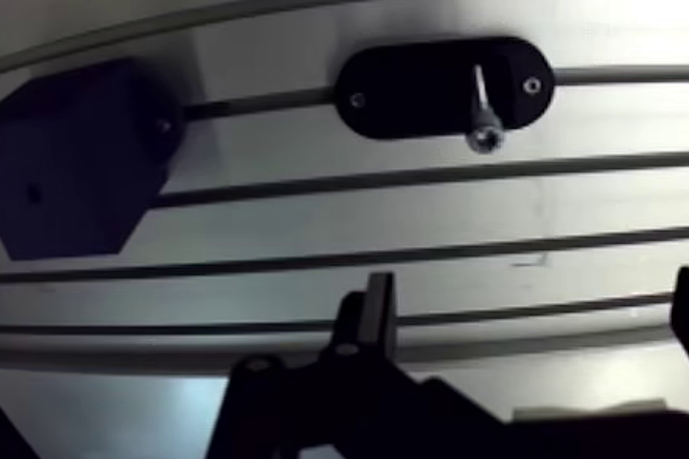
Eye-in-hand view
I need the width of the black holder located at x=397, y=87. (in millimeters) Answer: approx. 45 millimeters
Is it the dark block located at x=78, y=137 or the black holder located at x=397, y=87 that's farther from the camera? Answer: the black holder
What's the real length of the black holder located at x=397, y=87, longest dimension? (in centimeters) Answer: approx. 10.5 centimeters
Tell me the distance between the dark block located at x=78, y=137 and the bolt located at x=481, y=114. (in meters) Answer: approx. 0.174 meters
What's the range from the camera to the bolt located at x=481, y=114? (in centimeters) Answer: approx. 24.4 centimeters
